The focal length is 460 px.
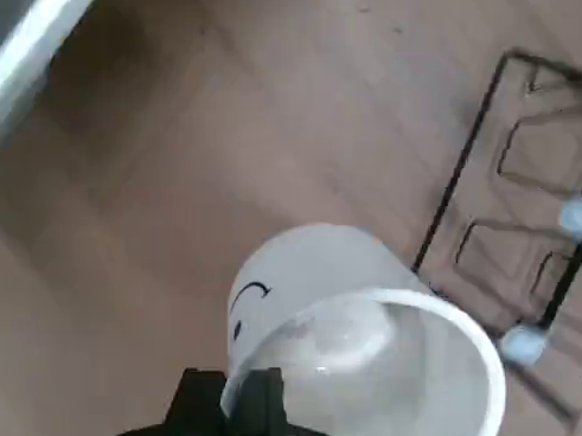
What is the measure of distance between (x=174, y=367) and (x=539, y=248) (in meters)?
0.350

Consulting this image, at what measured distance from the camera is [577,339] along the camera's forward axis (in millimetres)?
425

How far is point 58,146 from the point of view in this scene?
39.6 cm

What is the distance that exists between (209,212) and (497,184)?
24.9 centimetres

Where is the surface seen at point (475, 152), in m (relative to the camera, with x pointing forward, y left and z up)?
(0.400, -0.155, 0.055)

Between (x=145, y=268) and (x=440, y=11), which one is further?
(x=145, y=268)

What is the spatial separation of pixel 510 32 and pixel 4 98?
14.80 inches

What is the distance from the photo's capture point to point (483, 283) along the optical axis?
1.368 ft

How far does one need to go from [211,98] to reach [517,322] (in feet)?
1.106

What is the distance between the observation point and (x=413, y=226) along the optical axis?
409 millimetres

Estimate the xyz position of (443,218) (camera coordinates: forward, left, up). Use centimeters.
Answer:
(40.8, -13.2, -0.1)

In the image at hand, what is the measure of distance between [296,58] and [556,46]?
207 mm

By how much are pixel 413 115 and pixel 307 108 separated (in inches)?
3.46

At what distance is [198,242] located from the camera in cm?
41.0

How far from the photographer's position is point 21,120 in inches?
15.37

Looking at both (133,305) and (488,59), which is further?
(133,305)

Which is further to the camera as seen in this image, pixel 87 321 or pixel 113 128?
pixel 87 321

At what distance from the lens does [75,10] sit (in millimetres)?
142

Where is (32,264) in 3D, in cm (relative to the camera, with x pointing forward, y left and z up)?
(41.2, 24.2, -4.4)

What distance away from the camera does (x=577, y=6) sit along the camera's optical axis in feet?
1.256

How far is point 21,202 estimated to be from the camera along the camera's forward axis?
403 mm
